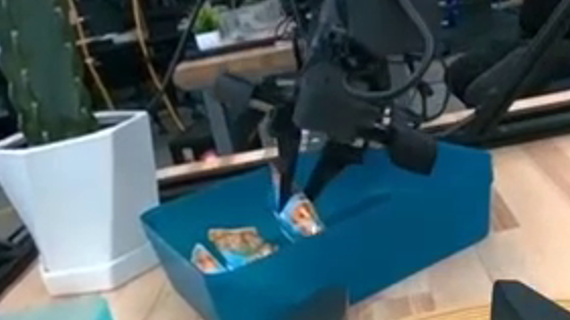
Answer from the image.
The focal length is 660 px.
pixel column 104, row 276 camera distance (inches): 24.2
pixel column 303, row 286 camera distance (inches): 18.2
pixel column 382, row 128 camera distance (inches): 19.9
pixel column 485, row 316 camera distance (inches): 16.7
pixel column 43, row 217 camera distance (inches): 23.7
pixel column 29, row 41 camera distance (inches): 22.9
